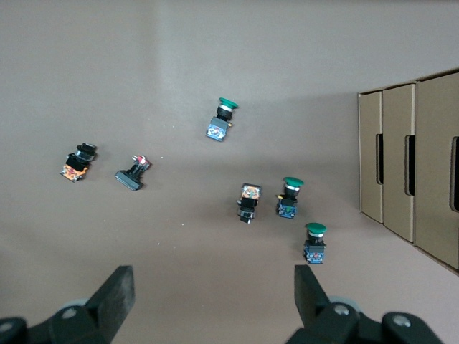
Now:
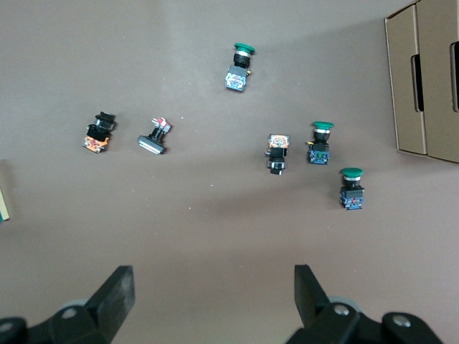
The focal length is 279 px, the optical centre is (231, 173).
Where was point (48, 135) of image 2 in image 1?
[26, 157]
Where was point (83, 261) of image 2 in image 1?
[43, 285]
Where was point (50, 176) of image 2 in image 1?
[22, 197]
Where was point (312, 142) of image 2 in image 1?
[282, 196]
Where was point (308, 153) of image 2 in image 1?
[277, 206]
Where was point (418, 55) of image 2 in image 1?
[381, 135]
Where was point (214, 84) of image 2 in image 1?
[196, 131]
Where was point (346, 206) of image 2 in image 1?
[307, 259]
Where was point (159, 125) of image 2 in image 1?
[138, 163]
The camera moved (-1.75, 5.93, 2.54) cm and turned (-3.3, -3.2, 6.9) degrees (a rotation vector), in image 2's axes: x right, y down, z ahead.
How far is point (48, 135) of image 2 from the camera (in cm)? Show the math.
In image 1: (26, 157)
Lens distortion: small
With the camera's turn undone = (26, 157) rotated by (3.3, 3.2, -6.9) degrees = (47, 165)
Disparity in y = 165 - 135 = 30 px
Pixels from centre = 165 - 173 = -8 px
Depth = (focal length * move down - pixels from centre * move ahead) / disparity = (279 * 5.93 - (-8) * 2.54) / 30 = (1654.47 - (-20.32)) / 30 = 1674.79 / 30 = 55.8 cm
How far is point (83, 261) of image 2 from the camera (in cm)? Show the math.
In image 1: (43, 285)
Lens distortion: small
With the camera's turn undone = (43, 285) rotated by (3.3, 3.2, -6.9) degrees = (82, 283)
Disparity in y = 283 - 261 = 22 px
Pixels from centre = 283 - 173 = 110 px
Depth = (focal length * move down - pixels from centre * move ahead) / disparity = (279 * 5.93 - 110 * 2.54) / 22 = (1654.47 - 279.4) / 22 = 1375.07 / 22 = 62.5 cm
